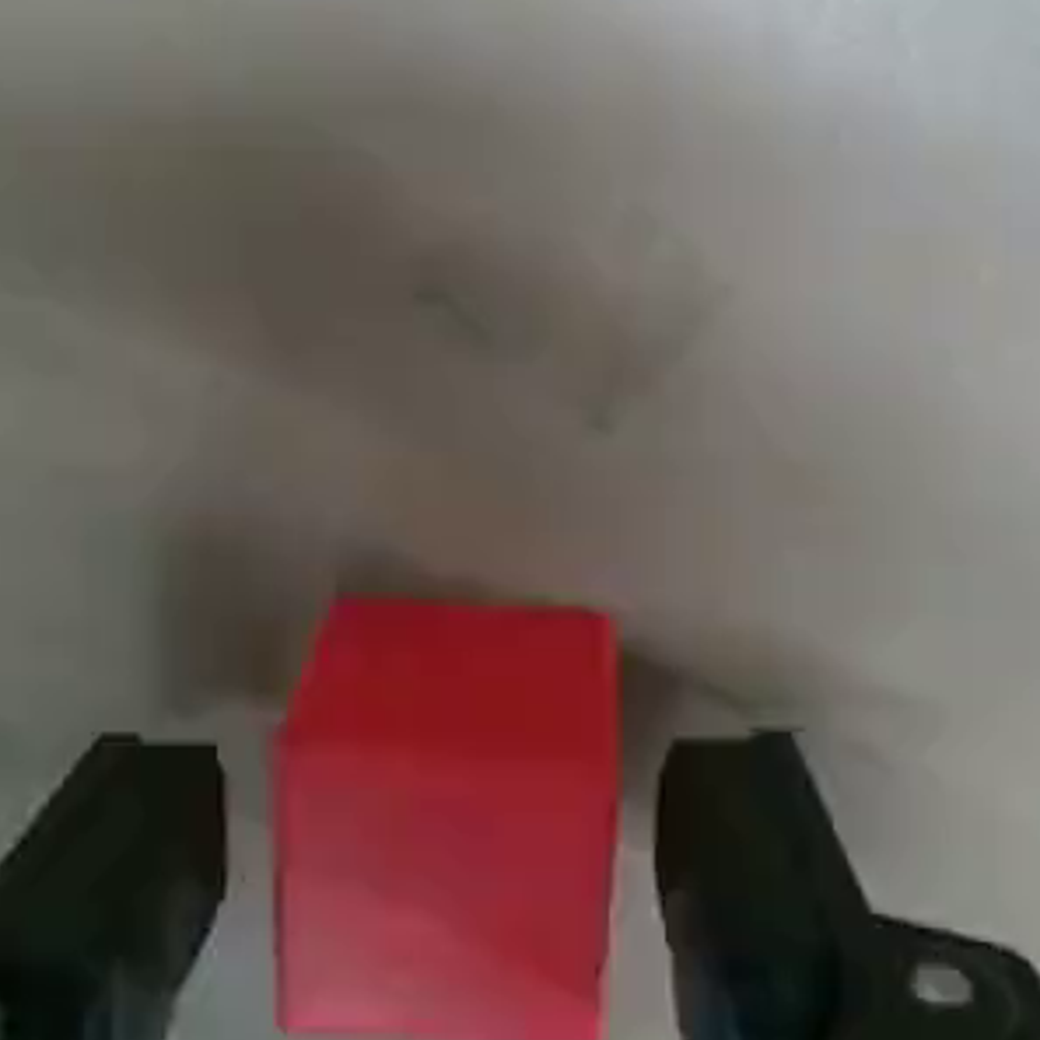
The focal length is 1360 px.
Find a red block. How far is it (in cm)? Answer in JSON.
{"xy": [449, 726], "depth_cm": 13.8}
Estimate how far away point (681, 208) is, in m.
0.15
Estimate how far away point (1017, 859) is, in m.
0.17
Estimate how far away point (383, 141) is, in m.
0.15
